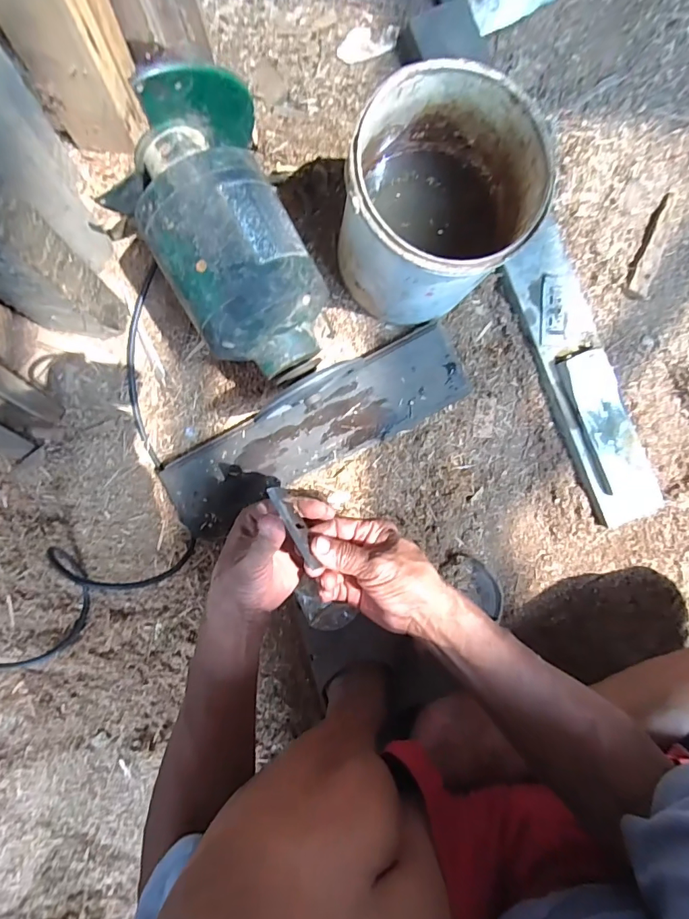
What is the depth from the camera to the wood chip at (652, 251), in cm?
58.0
